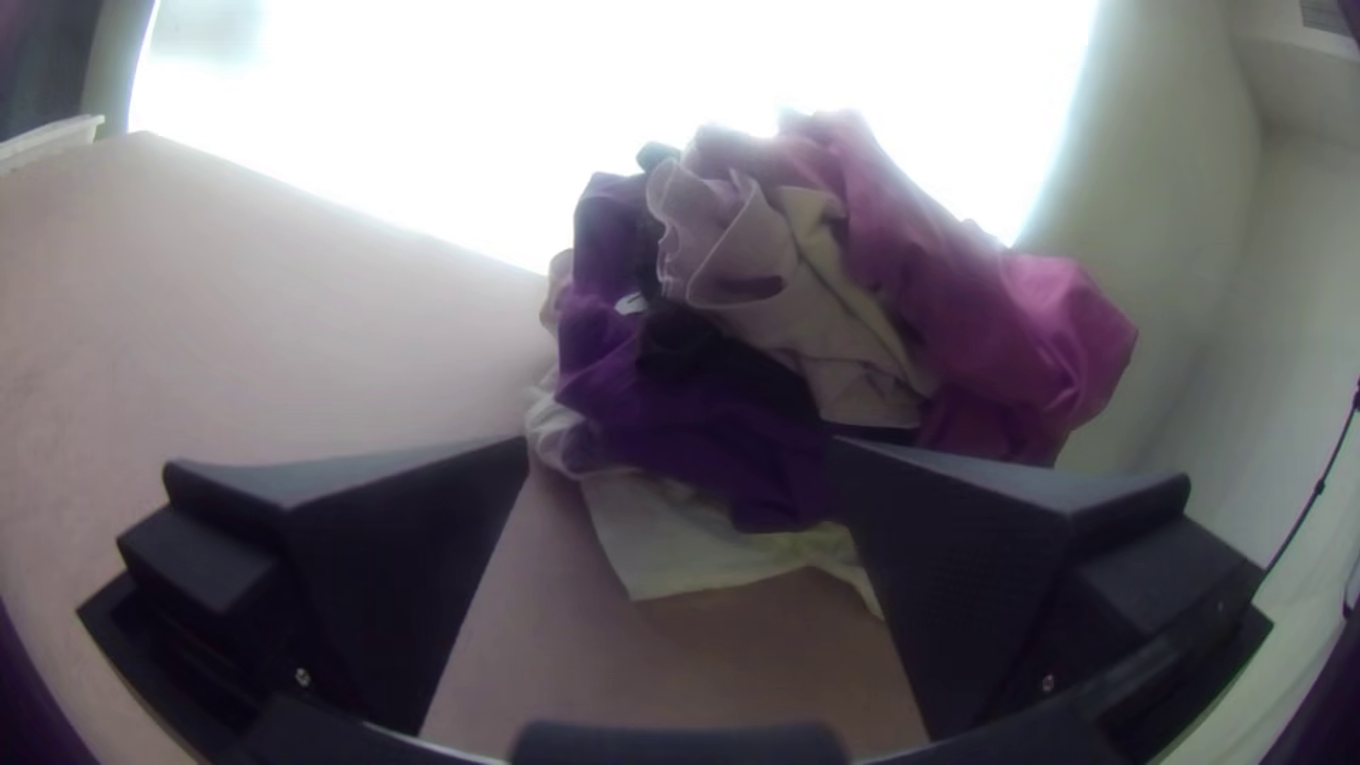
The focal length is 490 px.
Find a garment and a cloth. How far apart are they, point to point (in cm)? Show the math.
Garment: pixel (738, 275), depth ≈ 21.8 cm
Cloth: pixel (1017, 327), depth ≈ 20.6 cm
Gap in the image plane ≈ 14.8 cm
Depth gap = 21.8 - 20.6 = 1.2 cm
Total distance = sqrt(gap in the image plane^2 + depth gap^2) = sqrt(14.8^2 + 1.2^2) = 14.8 cm
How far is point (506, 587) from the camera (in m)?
0.190
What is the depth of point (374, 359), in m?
0.287
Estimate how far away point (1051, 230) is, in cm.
67.0
